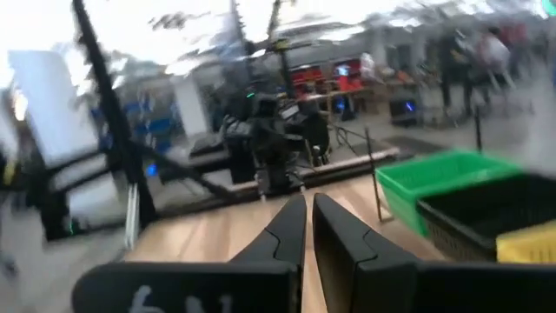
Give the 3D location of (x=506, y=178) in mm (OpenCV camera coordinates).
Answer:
(272, 26, 339)

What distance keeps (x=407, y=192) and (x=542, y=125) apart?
4.247 meters

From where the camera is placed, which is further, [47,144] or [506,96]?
[506,96]

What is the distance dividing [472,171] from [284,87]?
4.227 ft

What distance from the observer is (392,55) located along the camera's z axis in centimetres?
460.0

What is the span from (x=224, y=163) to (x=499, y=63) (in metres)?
4.934

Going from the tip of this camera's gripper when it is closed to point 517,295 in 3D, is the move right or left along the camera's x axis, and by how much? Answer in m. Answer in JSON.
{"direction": "right", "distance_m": 0.019}

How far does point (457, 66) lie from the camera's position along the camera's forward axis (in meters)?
4.484

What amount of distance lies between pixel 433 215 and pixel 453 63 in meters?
5.151

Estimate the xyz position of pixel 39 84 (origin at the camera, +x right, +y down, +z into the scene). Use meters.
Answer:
(-2.890, -0.862, 3.332)

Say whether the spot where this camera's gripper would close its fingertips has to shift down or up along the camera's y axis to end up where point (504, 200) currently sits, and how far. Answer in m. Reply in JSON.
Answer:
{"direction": "down", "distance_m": 0.034}

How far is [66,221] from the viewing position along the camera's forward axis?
76.1 centimetres

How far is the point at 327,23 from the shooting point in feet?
14.820

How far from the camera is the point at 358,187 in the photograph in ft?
2.299

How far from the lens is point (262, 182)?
2.597ft

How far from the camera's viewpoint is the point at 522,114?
389.4 centimetres

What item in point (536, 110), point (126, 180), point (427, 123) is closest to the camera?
point (126, 180)

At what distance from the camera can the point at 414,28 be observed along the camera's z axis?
4.472m

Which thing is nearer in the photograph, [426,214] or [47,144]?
[426,214]

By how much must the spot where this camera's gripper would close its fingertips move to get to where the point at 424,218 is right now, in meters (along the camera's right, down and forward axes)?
(0.158, 0.054, 0.223)

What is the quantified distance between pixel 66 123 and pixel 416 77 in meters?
5.156

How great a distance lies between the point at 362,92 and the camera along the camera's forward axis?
4.760 metres

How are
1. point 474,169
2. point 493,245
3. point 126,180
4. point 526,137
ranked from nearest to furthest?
point 493,245 < point 474,169 < point 126,180 < point 526,137

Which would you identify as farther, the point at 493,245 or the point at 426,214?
the point at 426,214

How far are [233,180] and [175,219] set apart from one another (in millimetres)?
459

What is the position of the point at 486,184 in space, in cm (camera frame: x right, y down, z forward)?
(24.7, 3.3, 33.8)

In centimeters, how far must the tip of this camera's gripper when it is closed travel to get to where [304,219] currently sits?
2.6
